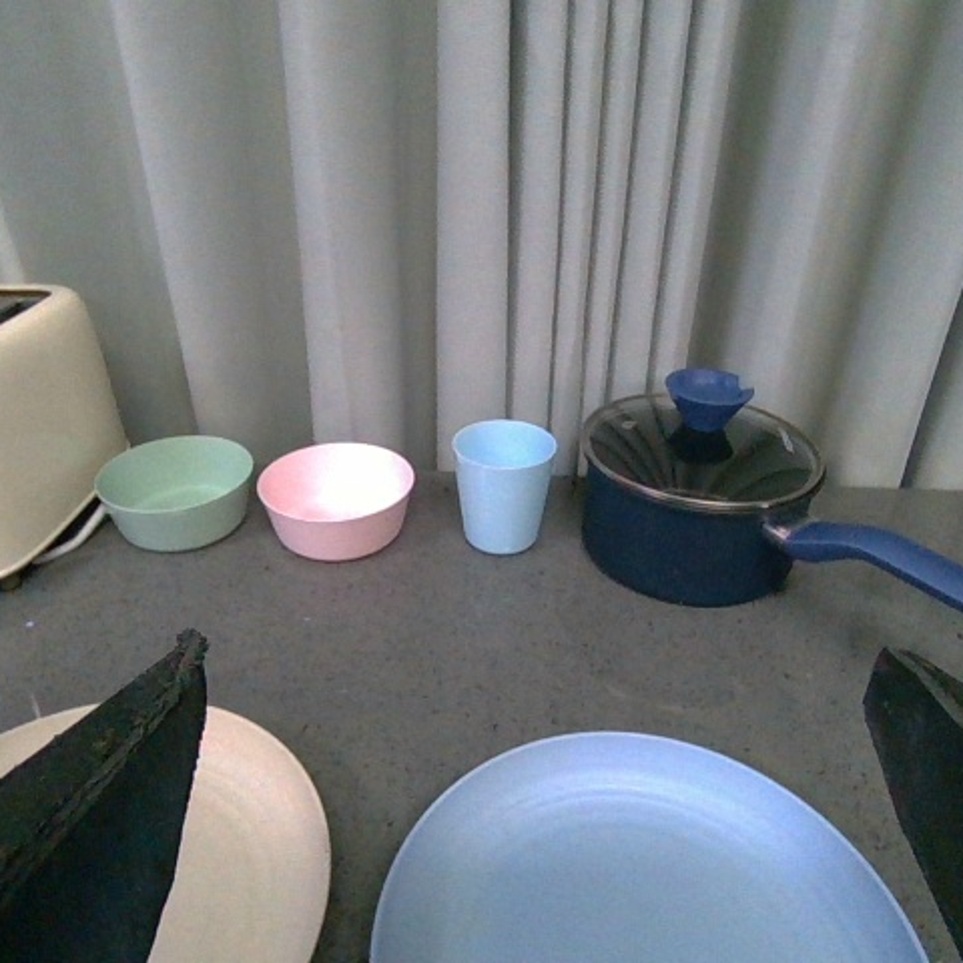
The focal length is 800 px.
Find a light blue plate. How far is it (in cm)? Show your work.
Position in the image: (590, 847)
Edge pixels: (402, 847), (853, 847)
Apparent size = 853 − 402 = 451 px
Actual size ≈ 20.4 cm
Distance = focal length × actual size ÷ apparent size = 800 × 20.4 ÷ 451 = 36.2 cm
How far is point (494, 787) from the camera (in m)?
0.393
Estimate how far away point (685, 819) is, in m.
0.392
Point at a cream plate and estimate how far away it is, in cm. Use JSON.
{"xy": [251, 881], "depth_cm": 35.7}
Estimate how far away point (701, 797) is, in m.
0.397
